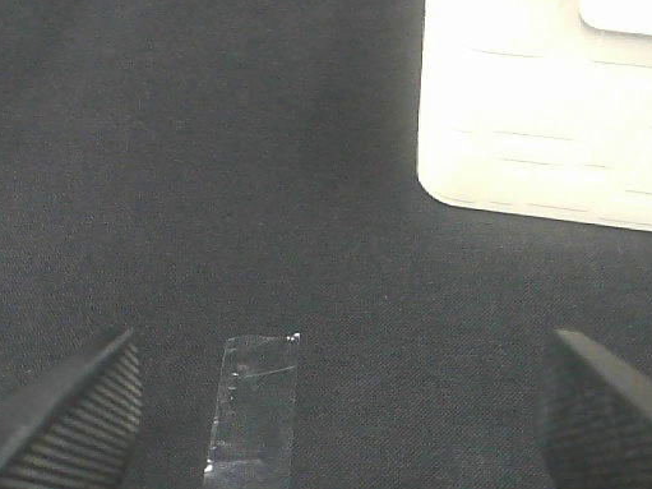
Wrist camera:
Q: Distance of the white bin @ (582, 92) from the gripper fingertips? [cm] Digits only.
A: 27.2
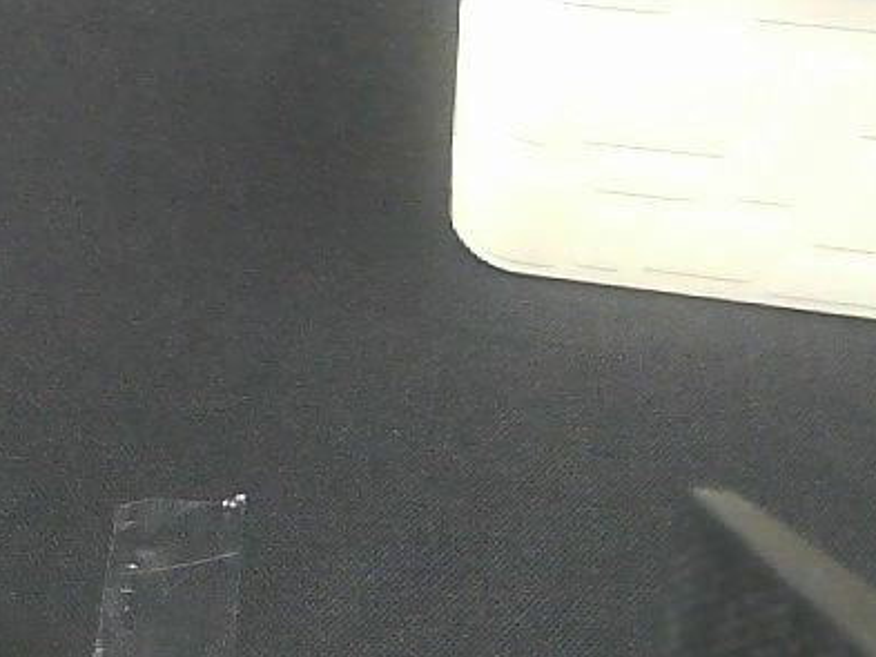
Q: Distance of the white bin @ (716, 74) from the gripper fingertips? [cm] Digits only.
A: 27.0
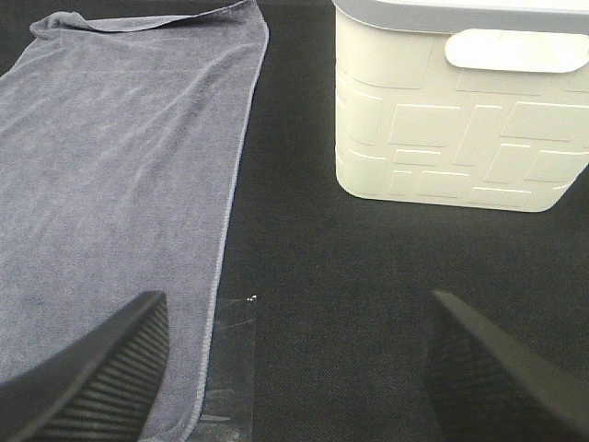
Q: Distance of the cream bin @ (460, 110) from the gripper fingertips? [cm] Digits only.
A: 27.1
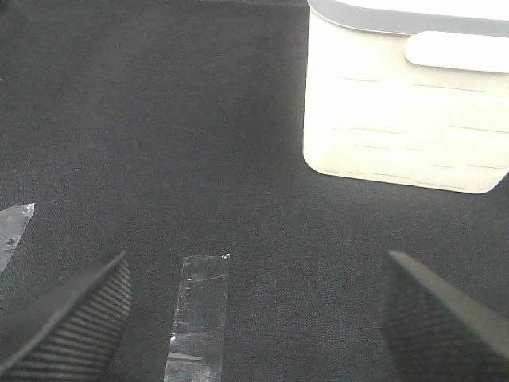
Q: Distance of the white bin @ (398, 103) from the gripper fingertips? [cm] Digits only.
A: 27.0
